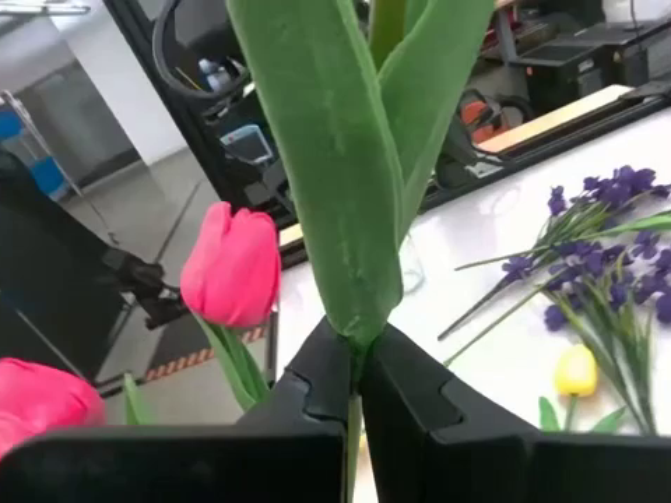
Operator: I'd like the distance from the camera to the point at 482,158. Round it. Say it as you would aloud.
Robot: Eighty centimetres.
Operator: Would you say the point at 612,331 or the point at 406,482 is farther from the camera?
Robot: The point at 612,331.
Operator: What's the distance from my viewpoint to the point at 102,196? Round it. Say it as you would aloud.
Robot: Four hundred ninety-eight centimetres.
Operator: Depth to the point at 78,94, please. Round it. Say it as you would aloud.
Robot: Four hundred fifty centimetres.
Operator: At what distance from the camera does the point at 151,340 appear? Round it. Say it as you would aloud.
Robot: Two hundred sixty-nine centimetres.
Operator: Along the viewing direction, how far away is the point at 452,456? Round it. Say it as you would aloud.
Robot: Five centimetres.
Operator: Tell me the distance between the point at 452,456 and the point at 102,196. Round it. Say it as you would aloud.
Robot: Five hundred sixty-three centimetres.
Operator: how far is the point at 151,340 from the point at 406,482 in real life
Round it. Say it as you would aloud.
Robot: Two hundred eighty-nine centimetres.
